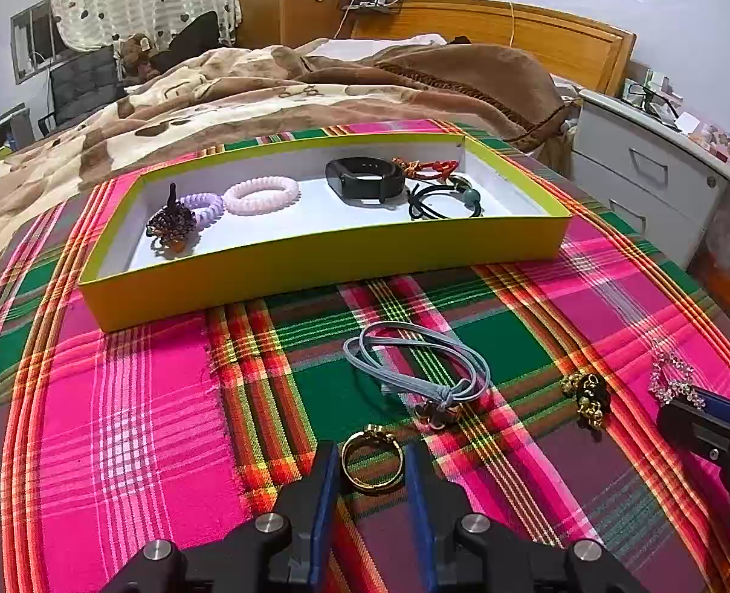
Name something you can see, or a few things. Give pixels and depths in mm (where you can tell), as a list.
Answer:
- black band [364, 178]
- blue-grey hair tie [419, 362]
- yellow tray [319, 263]: 179 mm
- gold ring [373, 465]
- pink coil tie [261, 195]
- black-and-gold bell charm [588, 396]: 131 mm

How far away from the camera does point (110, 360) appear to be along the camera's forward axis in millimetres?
151

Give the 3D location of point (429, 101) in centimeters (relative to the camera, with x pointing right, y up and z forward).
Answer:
(14.5, 46.4, 78.1)

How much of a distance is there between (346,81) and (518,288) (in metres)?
1.000

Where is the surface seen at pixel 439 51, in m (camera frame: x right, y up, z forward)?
(0.188, 0.672, 0.830)

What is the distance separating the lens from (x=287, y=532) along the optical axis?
69 mm

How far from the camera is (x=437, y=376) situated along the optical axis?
0.150 m

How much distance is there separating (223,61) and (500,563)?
1489 mm

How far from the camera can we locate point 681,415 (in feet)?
0.376

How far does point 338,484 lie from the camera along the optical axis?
0.321ft

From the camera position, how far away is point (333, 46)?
4.755ft

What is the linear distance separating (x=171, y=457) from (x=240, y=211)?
0.571ft

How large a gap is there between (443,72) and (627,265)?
0.829 meters

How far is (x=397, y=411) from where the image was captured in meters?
0.137

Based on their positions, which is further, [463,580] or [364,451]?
[364,451]

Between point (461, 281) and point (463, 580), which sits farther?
point (461, 281)

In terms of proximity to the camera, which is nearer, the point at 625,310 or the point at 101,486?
the point at 101,486

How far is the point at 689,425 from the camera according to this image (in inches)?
4.31
